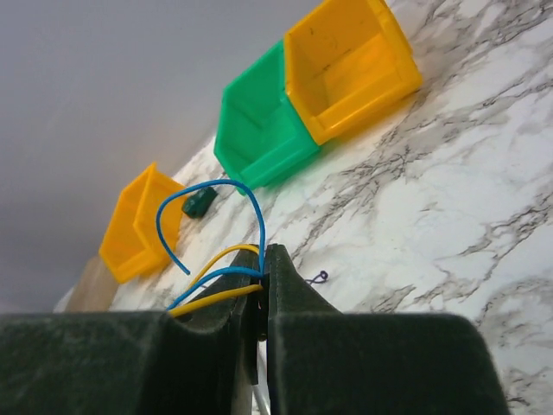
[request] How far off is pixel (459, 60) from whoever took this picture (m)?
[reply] The distance from the camera to pixel (459, 60) is 0.329 metres.
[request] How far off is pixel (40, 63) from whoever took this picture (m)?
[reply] The distance from the camera to pixel (40, 63) is 0.550 metres.
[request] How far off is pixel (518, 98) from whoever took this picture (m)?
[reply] The distance from the camera to pixel (518, 98) is 0.268 metres.
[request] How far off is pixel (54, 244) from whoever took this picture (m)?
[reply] The distance from the camera to pixel (54, 244) is 0.783 metres.
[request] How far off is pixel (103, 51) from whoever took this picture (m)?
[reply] The distance from the camera to pixel (103, 51) is 0.560 metres.
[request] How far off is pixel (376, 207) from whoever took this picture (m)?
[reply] The distance from the camera to pixel (376, 207) is 0.314 metres.
